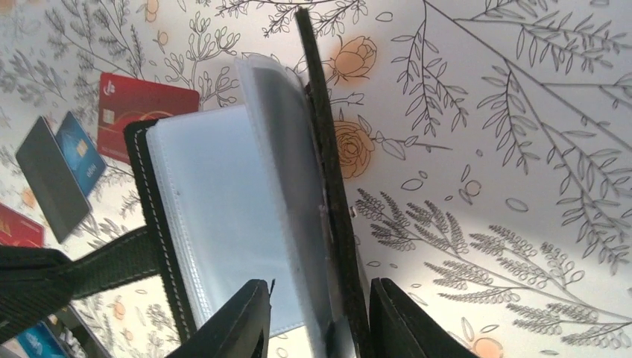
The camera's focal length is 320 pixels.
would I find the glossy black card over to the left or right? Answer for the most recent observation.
left

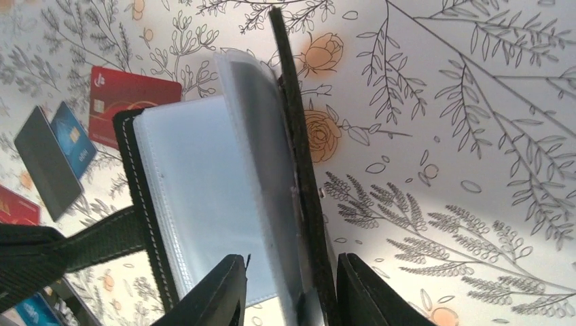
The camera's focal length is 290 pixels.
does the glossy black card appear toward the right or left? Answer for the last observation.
left

